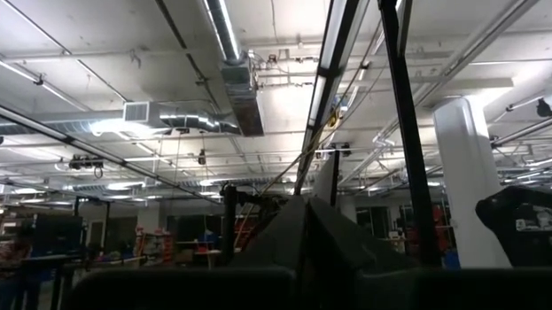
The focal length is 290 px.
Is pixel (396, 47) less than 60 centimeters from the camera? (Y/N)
N.
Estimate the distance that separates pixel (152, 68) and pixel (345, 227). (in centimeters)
351.0 centimeters.
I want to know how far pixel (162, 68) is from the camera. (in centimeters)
316.9 centimeters.
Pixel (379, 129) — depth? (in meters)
4.326 meters.
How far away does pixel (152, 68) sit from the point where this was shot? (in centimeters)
316.1 centimeters.
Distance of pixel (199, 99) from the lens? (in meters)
3.762 meters.
